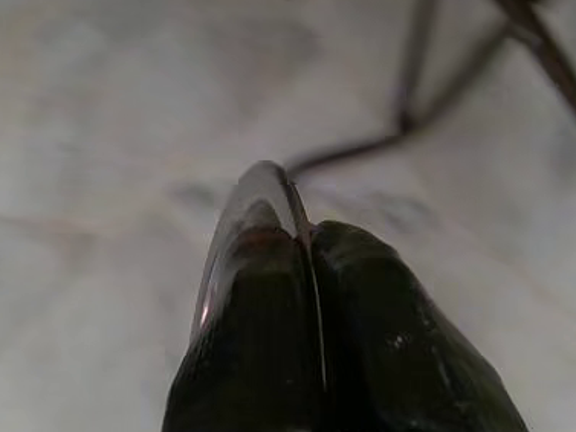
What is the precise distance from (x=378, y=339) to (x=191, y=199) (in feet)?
2.846

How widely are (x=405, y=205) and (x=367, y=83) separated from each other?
0.671ft

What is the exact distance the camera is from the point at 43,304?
906 mm

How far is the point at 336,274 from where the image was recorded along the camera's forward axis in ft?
0.245

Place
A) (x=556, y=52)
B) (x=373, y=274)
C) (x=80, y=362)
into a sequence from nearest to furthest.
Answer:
(x=373, y=274) → (x=556, y=52) → (x=80, y=362)

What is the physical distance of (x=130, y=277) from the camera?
0.887 metres

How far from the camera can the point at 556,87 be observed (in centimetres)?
54.9

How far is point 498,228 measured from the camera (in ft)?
2.721

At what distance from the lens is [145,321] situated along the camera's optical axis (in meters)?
0.852

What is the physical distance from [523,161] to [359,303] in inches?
33.42

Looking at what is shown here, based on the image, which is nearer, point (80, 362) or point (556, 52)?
point (556, 52)

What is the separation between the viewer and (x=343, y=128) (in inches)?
35.78

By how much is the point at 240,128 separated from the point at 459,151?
12.75 inches

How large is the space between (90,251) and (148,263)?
10.7 cm

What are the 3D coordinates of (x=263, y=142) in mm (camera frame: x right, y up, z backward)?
(-39, 112, -930)

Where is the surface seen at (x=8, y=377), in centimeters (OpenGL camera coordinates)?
(-40.9, -23.6, -87.0)

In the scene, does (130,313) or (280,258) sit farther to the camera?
(130,313)

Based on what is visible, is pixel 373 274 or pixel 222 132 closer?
pixel 373 274

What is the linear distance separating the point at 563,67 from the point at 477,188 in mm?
332

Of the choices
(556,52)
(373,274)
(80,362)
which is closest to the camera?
(373,274)

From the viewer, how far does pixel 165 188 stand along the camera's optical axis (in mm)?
939

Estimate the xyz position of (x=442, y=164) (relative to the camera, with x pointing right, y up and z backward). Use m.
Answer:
(0.211, 0.073, -0.870)

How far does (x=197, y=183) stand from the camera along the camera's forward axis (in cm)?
92.7
